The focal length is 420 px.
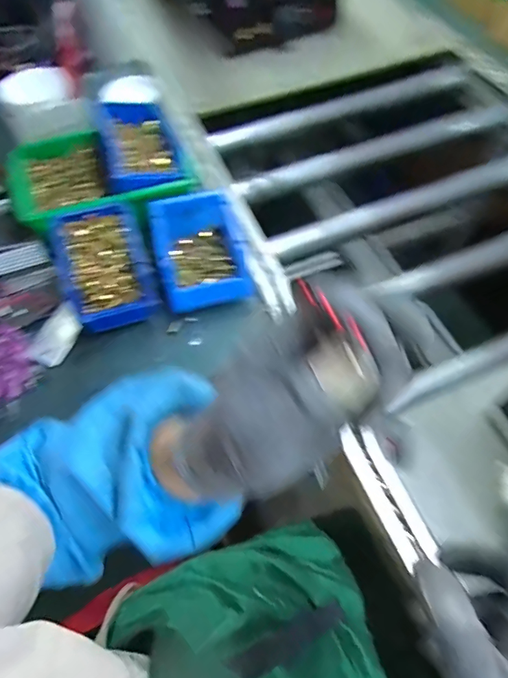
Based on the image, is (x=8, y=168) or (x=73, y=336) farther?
(x=8, y=168)

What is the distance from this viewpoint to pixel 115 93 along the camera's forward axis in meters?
0.777

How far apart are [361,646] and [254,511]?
1.564 feet

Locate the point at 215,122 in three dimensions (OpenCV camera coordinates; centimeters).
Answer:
(-7.9, -44.7, 87.3)

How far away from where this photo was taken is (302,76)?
3.387 feet

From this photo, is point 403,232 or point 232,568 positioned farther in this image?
point 403,232

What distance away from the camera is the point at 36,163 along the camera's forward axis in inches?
26.12

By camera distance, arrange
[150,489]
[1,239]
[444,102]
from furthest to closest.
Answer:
[444,102]
[1,239]
[150,489]

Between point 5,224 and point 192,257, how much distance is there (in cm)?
30.2

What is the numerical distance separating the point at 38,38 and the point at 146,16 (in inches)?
13.74

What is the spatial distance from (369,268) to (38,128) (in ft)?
2.308

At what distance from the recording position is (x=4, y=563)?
24.7 centimetres

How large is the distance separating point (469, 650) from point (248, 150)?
886 millimetres

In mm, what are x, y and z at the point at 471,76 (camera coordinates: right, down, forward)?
(473, -570, 921)

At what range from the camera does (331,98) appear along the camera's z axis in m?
0.903

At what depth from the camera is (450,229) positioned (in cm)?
100.9

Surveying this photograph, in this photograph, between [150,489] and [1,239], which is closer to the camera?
[150,489]

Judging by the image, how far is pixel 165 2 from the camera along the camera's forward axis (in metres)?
1.140

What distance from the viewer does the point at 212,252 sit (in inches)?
24.11

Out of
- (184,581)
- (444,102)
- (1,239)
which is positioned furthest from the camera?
(444,102)

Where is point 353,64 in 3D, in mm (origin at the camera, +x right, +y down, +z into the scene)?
(245, -676, 1043)

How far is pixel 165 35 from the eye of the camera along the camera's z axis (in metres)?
1.210

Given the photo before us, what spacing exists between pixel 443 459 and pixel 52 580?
0.426 metres
